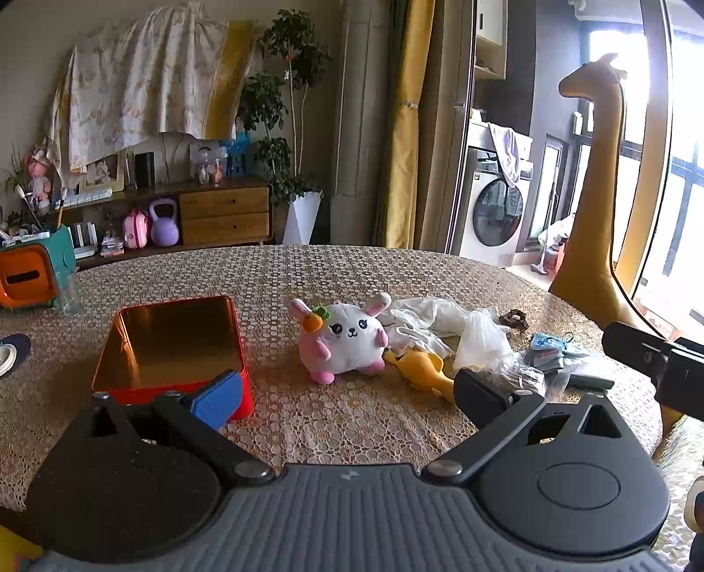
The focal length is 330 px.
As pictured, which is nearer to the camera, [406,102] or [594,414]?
[594,414]

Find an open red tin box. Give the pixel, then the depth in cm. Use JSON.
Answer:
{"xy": [172, 348], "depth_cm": 44.1}

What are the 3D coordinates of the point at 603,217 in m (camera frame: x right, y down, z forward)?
(0.762, -0.227, 0.748)

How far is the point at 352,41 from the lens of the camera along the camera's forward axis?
145.2cm

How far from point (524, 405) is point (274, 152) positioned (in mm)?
1940

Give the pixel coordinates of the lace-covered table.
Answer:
[308, 273]

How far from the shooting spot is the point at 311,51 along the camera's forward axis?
1.474 meters

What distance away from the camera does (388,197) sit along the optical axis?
1.745m

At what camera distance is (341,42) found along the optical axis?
1548mm

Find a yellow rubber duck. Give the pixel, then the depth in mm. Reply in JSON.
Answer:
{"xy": [423, 368], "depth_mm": 398}

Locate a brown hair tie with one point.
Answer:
(515, 319)

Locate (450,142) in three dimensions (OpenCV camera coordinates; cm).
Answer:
(55.5, -82.2, 160.6)

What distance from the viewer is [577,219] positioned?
83.8cm

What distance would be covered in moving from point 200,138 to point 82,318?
1.538 metres

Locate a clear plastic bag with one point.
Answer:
(482, 341)

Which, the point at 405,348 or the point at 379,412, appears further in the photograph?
the point at 405,348

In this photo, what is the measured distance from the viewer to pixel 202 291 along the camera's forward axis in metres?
0.595

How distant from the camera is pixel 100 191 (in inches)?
56.58

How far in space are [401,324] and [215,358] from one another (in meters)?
0.275

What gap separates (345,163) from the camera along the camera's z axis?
1811mm

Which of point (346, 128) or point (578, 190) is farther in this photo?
point (578, 190)

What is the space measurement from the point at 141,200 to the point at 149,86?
2.235 ft
